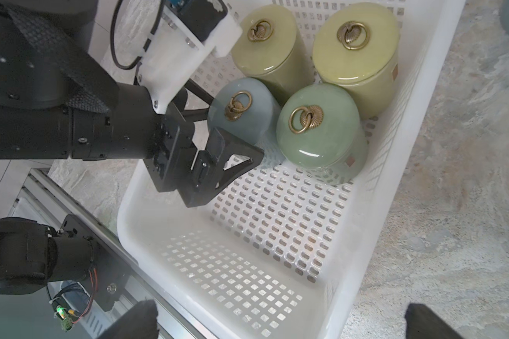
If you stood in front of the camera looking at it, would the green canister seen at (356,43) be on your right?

No.

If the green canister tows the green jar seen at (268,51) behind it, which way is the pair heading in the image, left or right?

Right.

